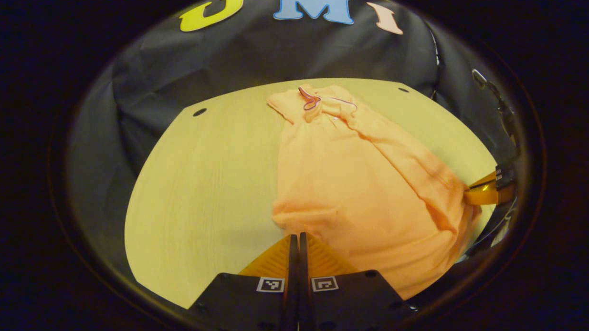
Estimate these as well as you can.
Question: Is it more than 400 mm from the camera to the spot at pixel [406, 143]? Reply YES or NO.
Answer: NO.

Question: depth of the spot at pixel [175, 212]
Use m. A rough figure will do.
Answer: Approx. 0.19 m.

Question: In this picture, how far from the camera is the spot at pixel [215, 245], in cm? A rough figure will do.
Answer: Approx. 16 cm.

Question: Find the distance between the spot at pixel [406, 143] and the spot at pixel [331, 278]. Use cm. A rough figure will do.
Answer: Approx. 30 cm.

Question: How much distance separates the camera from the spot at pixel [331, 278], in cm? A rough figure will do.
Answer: Approx. 6 cm.

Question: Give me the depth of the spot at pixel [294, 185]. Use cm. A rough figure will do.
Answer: Approx. 21 cm.

